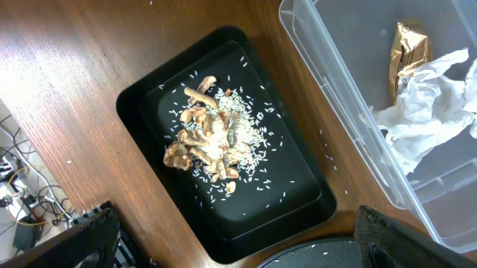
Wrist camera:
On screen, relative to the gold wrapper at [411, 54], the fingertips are lower.
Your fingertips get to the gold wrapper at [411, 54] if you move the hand 7.7 inches right, 1.3 inches up and 8.4 inches forward.
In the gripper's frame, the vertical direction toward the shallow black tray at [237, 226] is down.
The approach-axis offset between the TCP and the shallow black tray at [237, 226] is 7.7 inches.
